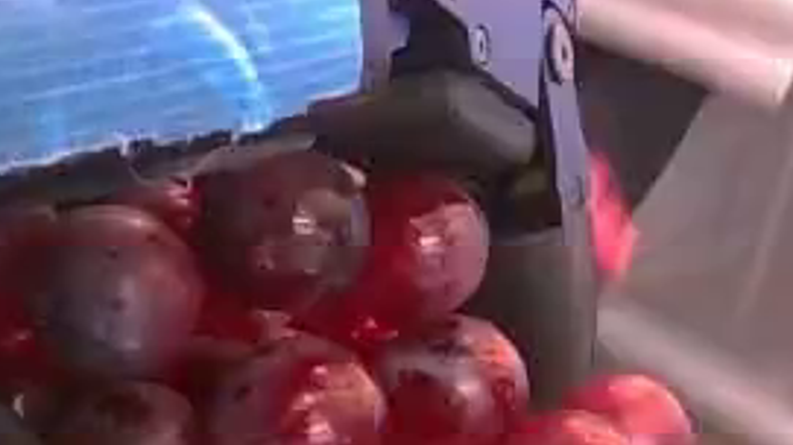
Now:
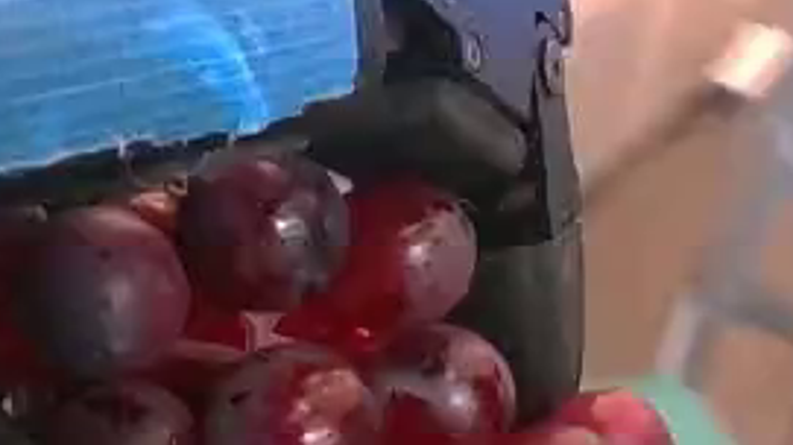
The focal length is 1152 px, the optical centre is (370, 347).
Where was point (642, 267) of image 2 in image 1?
out of view
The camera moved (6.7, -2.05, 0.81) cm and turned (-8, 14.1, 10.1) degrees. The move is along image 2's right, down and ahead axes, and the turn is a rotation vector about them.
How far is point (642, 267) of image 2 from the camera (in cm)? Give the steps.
Match in image 1: out of view, so can't triangulate
Estimated depth ≈ 200.8 cm
